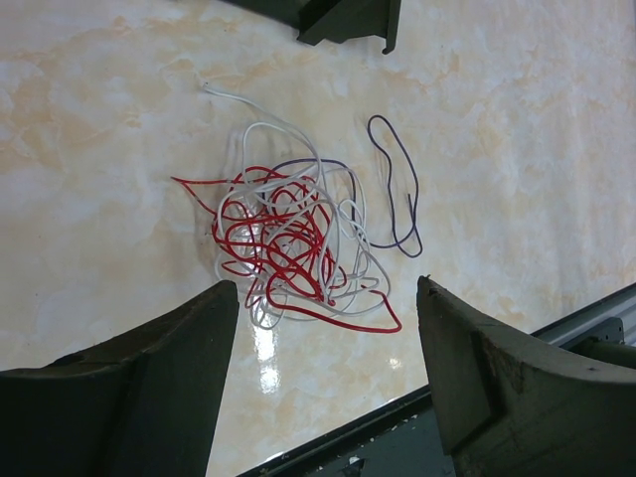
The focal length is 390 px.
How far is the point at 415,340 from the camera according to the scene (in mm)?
322

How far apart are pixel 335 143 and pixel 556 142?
1.032 feet

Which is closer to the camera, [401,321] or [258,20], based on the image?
[258,20]

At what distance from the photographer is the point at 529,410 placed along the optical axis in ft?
0.214

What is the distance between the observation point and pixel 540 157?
1.397 feet

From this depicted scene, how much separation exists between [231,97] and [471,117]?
234mm

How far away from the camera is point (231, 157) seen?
0.777 ft

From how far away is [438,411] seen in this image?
120 mm

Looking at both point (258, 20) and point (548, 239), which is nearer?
point (258, 20)

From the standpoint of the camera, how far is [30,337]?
183 millimetres

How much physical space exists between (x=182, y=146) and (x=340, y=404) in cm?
20.5

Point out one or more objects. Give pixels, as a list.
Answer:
- dark cable (393,190)

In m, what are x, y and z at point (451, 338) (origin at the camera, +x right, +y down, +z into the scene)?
(0.035, 0.027, 0.106)

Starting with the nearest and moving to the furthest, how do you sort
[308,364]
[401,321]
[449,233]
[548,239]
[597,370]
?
1. [597,370]
2. [308,364]
3. [401,321]
4. [449,233]
5. [548,239]

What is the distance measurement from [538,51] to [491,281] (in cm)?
26.5

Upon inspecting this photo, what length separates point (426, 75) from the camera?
1.081 ft

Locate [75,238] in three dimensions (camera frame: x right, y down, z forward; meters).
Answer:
(-0.125, 0.000, 0.193)

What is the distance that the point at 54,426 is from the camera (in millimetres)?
55
